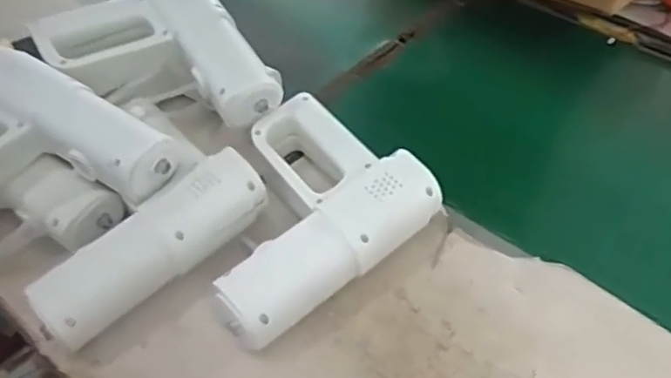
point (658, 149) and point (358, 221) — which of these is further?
point (658, 149)

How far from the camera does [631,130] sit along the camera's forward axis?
0.845m

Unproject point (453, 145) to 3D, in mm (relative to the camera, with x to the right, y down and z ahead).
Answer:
(156, -57, 836)

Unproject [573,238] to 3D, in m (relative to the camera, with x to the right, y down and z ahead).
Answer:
(0.323, 0.067, 0.858)

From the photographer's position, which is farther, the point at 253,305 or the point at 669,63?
the point at 669,63

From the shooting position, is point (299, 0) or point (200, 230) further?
point (299, 0)

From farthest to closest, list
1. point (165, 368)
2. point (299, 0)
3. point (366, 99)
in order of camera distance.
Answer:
point (299, 0), point (366, 99), point (165, 368)

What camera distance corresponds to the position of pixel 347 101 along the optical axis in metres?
0.777

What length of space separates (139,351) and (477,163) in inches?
20.13

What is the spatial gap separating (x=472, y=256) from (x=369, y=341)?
12.4cm

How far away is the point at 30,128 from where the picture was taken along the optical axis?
586 mm

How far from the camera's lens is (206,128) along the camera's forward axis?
28.25 inches

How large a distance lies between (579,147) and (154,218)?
58.1cm

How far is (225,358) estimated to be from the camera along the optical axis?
50.7 centimetres

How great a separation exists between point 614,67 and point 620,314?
43.9cm

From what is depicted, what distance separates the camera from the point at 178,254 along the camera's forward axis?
541 millimetres

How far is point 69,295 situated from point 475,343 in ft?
1.088

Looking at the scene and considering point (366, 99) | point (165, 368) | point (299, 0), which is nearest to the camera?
point (165, 368)

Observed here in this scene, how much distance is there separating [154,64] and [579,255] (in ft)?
1.965

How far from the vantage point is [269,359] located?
1.679 ft

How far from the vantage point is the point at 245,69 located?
0.608 m

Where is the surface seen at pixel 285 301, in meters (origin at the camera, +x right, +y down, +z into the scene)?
(-0.040, 0.091, 0.508)

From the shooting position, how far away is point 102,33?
0.679 m
